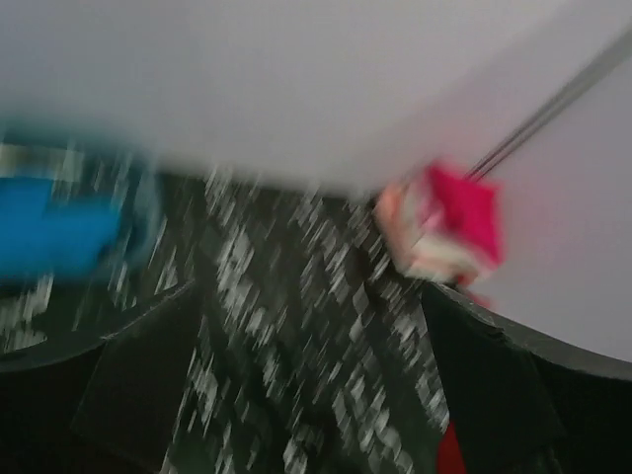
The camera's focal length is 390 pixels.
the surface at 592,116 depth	30.5 inches.
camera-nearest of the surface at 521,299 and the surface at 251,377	The surface at 251,377.
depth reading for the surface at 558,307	31.9 inches.
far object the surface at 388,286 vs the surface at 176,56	The surface at 388,286.
